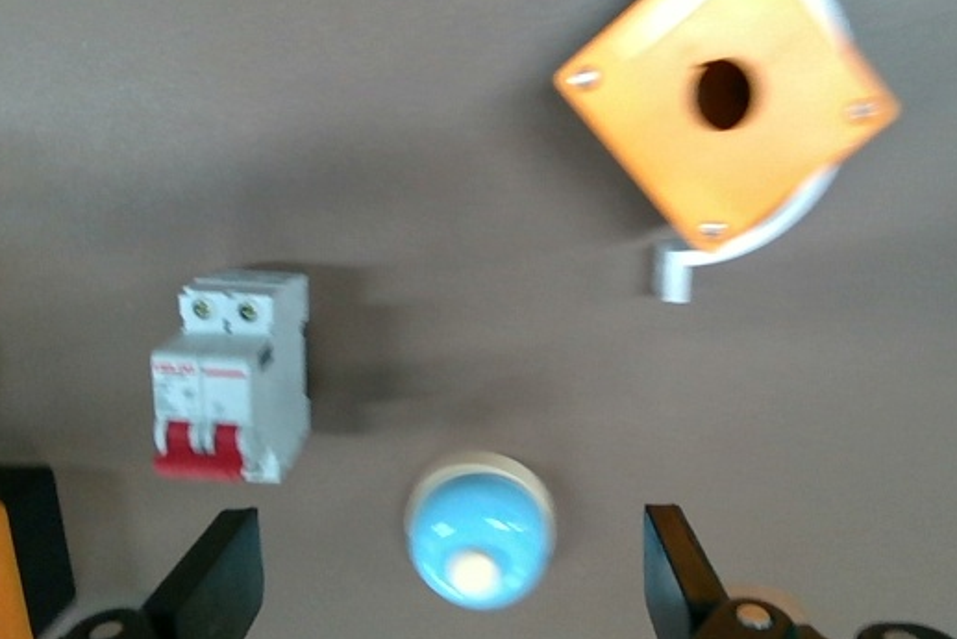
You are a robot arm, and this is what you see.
Question: What would you say the width of the blue dome is?
Answer: 64 millimetres

